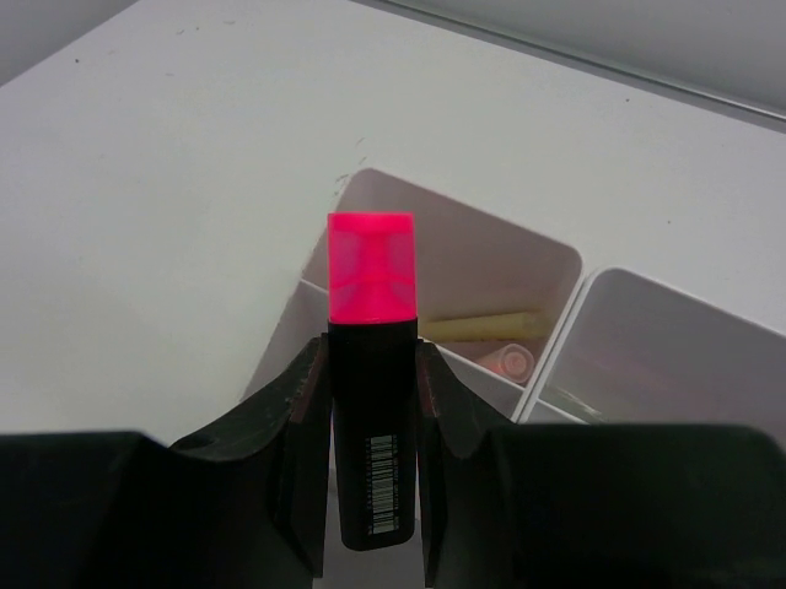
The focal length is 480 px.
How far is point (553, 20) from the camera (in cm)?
46.6
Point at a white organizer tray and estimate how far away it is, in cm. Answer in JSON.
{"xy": [636, 350], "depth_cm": 18.1}
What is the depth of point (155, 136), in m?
0.399
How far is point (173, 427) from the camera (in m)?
0.269
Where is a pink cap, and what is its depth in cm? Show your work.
Location: (372, 287)
Endpoints: (372, 214), (372, 323)
Apparent size = 323 − 214 = 109 px
Physical size ≈ 3.0 cm
Depth = focal length × physical size ÷ apparent size = 480 × 3.0 ÷ 109 = 13.2 cm
